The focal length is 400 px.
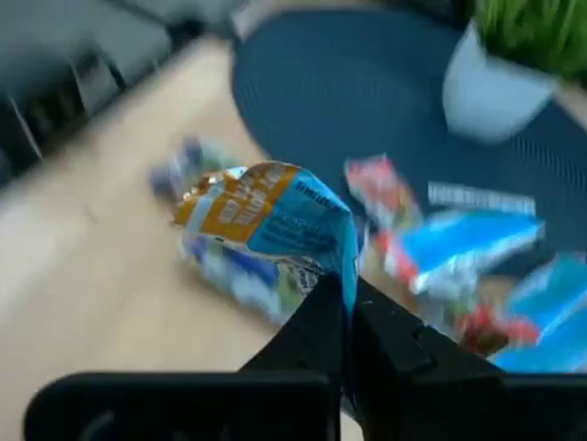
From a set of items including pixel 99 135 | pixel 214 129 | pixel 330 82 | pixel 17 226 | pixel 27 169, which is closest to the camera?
pixel 17 226

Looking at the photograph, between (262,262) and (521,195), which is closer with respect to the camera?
(262,262)

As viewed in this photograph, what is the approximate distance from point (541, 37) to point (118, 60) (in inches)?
12.13

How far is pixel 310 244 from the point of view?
11.0 cm

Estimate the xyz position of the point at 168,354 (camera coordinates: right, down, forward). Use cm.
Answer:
(-5.7, 6.1, 18.1)

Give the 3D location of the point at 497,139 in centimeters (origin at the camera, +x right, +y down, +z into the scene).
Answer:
(18.3, -7.3, 34.9)

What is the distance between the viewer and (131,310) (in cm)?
19.0

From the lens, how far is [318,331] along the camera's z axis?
0.071 meters

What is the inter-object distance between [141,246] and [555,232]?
0.968 ft

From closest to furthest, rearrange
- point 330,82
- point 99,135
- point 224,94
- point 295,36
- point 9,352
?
point 9,352 → point 99,135 → point 224,94 → point 330,82 → point 295,36

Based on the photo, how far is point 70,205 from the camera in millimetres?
218

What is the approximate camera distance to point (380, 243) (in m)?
0.216

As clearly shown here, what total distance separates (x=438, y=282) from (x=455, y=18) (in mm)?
433

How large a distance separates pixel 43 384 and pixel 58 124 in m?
0.134

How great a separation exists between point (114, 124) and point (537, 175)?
1.113ft

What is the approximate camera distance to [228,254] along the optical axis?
19.4 cm

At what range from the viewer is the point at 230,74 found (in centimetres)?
32.4

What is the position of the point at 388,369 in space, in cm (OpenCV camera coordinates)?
(1.6, 2.5, 6.6)

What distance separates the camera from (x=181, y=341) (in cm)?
18.6

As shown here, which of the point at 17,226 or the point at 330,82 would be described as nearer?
the point at 17,226

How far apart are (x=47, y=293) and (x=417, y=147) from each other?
0.271m

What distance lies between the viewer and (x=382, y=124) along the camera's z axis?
328mm

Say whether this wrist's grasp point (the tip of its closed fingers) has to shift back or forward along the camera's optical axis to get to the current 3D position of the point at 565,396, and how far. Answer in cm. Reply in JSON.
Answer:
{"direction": "back", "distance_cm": 7.5}

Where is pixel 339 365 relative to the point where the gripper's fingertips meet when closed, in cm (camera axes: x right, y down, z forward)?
(-0.6, 0.3, -4.8)

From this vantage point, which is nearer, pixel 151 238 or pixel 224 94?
pixel 151 238

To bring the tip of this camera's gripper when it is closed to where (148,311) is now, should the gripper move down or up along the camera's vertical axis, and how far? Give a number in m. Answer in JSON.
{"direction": "down", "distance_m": 0.025}

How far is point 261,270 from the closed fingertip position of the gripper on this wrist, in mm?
87
